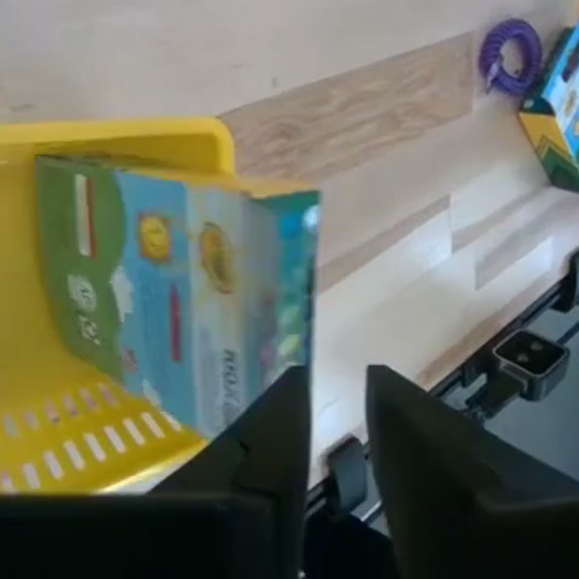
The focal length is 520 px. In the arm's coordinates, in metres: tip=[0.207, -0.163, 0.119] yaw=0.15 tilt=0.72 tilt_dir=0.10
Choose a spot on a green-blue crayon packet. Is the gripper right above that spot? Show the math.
Green-blue crayon packet: at (185, 298)
Going straight down, the gripper lands at: (101, 252)
Offset right in the image ≈ -0.011 m, ignoring height (the point only appears right of the landing spot because of the viewpoint)
Offset up in the image ≈ 0.010 m, ignoring height (the point only appears below the landing spot because of the viewpoint)
Image right, in the arm's axes = (cos(yaw), sin(yaw)) = (cos(0.15), sin(0.15)) = (0.989, 0.149)
Image up, in the arm's axes = (-sin(yaw), cos(yaw)) = (-0.149, 0.989)
Move = offset right * image right + offset up * image up = -0.011 * (0.989, 0.149) + 0.010 * (-0.149, 0.989) = (-0.012, 0.008) m
Goal = tip + move = (0.207, -0.163) + (-0.012, 0.008) = (0.195, -0.155) m
Distance to move = sqrt((-0.012)^2 + 0.008^2) = 0.014 m
Lined up (within 0.02 m)? 0.014 < 0.02, so yes
